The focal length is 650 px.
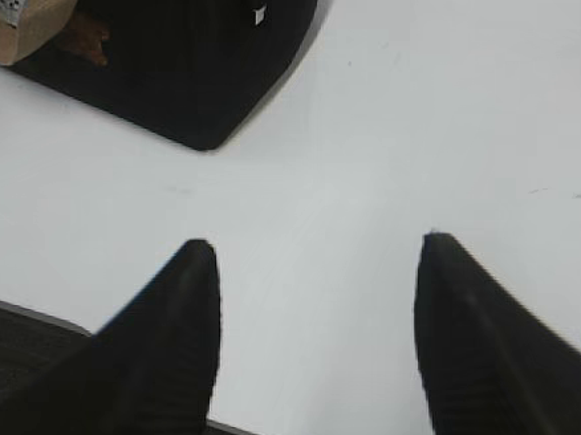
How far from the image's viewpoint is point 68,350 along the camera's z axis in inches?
13.24

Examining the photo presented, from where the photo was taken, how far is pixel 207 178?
0.383 metres

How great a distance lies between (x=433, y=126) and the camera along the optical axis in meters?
0.396

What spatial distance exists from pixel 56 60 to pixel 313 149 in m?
0.156

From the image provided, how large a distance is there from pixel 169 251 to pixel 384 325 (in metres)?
0.122

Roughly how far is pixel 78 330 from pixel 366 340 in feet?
0.477

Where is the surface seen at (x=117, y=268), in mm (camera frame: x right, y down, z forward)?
(-92, 27, 359)

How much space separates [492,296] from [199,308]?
0.144 feet

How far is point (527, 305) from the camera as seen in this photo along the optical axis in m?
0.344

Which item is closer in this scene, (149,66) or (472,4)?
(149,66)

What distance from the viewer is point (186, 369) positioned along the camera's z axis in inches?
3.78

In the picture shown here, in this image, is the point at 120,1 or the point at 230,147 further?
the point at 230,147

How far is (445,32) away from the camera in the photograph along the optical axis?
1.412ft

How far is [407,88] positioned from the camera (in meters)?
0.410

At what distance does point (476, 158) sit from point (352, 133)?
0.077 m

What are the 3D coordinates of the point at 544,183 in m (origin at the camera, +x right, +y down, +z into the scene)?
(0.149, -0.020, 0.376)

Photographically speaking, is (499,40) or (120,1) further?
(499,40)

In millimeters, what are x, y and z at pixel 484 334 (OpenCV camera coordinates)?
(25, 15, 85)

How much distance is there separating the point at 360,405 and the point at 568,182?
0.584 feet

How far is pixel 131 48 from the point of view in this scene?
13.30 inches

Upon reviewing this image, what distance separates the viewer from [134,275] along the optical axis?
357mm
